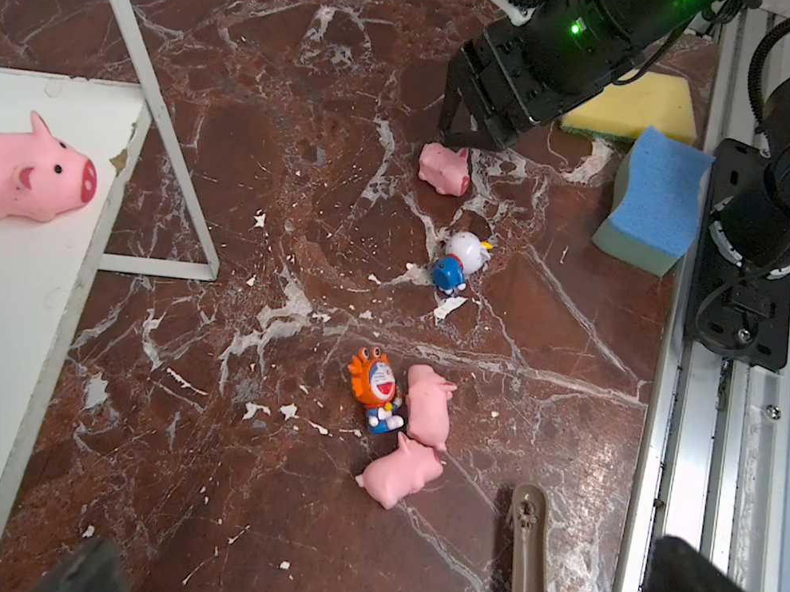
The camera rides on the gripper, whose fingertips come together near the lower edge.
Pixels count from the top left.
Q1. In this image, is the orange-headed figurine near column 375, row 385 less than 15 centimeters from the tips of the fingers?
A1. No

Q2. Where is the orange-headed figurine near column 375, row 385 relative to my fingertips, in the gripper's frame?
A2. Left by 0.3 centimeters, down by 12.9 centimeters and forward by 20.8 centimeters

